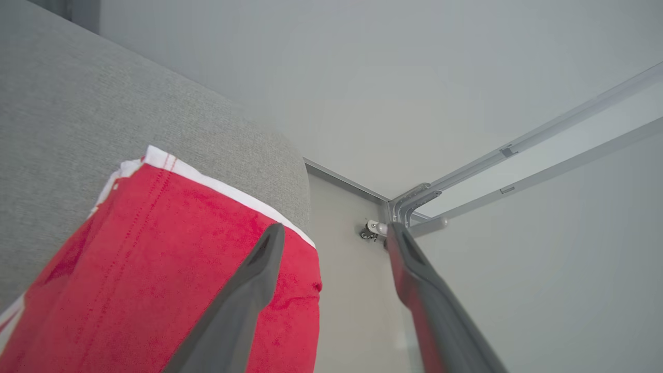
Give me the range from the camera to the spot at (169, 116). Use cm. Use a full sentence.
From the viewpoint of this photo, the spot at (169, 116) is 24.8 cm away.
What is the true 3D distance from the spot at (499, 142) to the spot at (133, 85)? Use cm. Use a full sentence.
From the spot at (499, 142) to the spot at (133, 85) it is 77.4 cm.
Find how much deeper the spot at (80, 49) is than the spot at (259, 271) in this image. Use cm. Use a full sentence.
The spot at (80, 49) is more remote from the camera than the spot at (259, 271) by 14.2 cm.
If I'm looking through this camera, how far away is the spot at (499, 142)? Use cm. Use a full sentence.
The distance between the lens and the spot at (499, 142) is 67.3 cm.
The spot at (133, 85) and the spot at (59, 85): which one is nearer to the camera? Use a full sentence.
Of the spot at (133, 85) and the spot at (59, 85), nearest the camera position is the spot at (59, 85).
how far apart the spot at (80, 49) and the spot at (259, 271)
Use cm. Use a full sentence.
Measured point to point, the spot at (80, 49) and the spot at (259, 271) are 30.2 cm apart.
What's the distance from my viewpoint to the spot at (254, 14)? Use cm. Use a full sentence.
From where the picture was taken, the spot at (254, 14) is about 43.1 cm away.
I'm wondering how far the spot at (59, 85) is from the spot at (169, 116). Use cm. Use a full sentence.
The spot at (59, 85) lies at a distance from the spot at (169, 116) of about 8.1 cm.
